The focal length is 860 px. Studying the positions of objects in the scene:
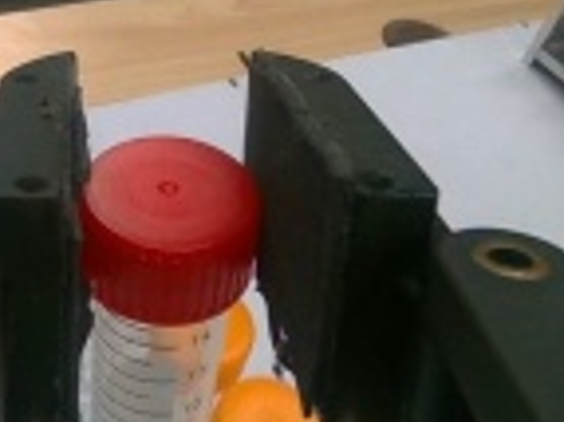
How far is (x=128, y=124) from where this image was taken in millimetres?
379

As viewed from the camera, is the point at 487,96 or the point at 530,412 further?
the point at 487,96

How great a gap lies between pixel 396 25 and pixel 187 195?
0.45m

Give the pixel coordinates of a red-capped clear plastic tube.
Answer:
(167, 293)

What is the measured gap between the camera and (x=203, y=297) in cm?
9.6

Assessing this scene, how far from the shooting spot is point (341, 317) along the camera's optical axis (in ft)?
0.28

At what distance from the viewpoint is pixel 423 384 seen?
8.3 centimetres

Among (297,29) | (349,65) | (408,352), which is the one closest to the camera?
(408,352)

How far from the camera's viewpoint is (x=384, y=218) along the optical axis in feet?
0.27

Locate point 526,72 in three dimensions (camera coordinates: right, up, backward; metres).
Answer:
(0.127, 0.075, -0.495)

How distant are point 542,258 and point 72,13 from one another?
41.5cm

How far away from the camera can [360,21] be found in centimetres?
52.6

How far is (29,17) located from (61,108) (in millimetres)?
381

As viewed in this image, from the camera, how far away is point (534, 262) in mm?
79

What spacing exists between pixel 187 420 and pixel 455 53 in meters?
0.41

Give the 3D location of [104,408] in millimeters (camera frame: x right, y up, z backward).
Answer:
(-24, -26, -115)

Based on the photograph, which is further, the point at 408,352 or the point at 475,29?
the point at 475,29

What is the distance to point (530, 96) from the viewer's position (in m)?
0.48
